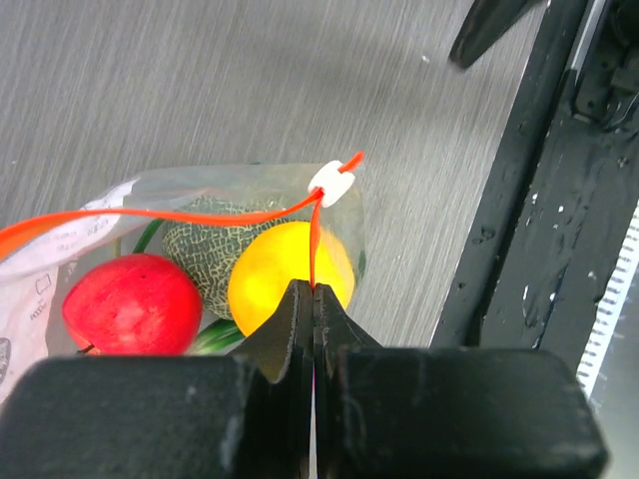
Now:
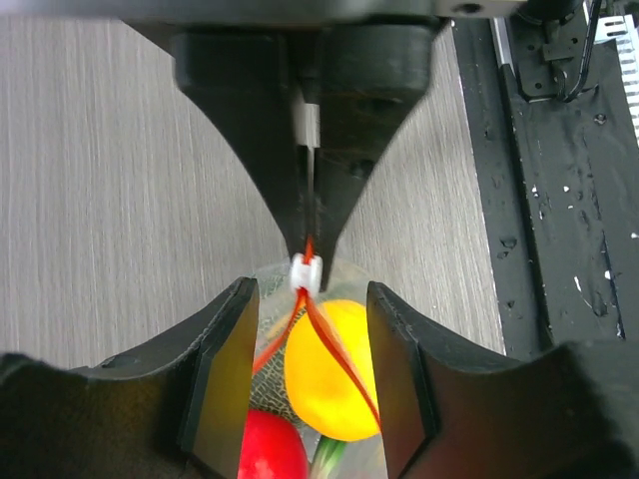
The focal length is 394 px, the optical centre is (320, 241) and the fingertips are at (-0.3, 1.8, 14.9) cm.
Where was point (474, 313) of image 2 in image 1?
[429, 278]
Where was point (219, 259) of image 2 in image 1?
[220, 120]
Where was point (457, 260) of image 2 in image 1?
[438, 226]
